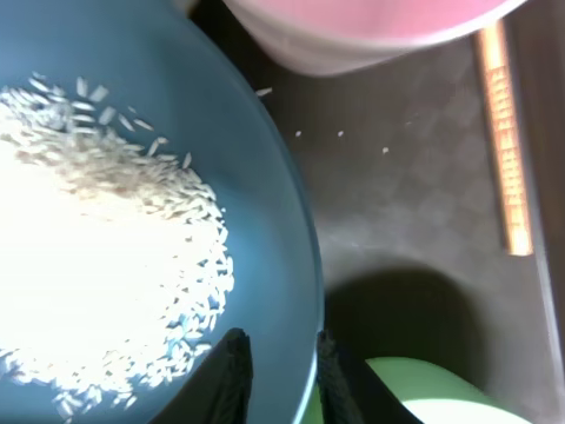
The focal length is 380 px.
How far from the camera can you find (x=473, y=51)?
0.470 feet

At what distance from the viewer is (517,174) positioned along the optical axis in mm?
151

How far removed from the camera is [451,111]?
147 mm

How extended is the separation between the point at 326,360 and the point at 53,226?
0.392 ft

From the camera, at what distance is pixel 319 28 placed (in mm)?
67

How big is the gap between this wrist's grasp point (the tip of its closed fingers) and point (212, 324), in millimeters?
65

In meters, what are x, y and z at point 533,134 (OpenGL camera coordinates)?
(0.098, 0.030, -0.149)

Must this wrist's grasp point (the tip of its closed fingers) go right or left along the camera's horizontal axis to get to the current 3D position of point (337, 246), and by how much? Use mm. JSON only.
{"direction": "right", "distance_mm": 24}

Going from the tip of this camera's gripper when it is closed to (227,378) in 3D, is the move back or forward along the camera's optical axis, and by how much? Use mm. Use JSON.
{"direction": "back", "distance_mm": 23}

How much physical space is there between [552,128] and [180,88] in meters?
0.141

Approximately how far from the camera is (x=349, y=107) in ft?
0.479

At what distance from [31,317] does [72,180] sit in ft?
0.195

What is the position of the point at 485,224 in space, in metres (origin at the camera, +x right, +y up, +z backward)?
(0.082, -0.005, -0.155)

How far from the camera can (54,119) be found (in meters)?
0.139

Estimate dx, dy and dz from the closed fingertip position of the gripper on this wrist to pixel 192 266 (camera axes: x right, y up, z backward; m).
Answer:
(-0.033, 0.012, -0.054)

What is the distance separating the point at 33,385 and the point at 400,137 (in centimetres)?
18.2

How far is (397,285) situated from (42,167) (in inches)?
5.76

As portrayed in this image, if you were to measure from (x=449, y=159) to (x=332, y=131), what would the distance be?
0.047 m

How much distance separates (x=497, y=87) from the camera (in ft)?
0.477

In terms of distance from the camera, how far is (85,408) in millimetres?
160

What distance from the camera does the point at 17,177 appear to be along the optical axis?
0.466 ft

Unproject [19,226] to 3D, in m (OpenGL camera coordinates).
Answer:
(-0.102, -0.006, -0.145)
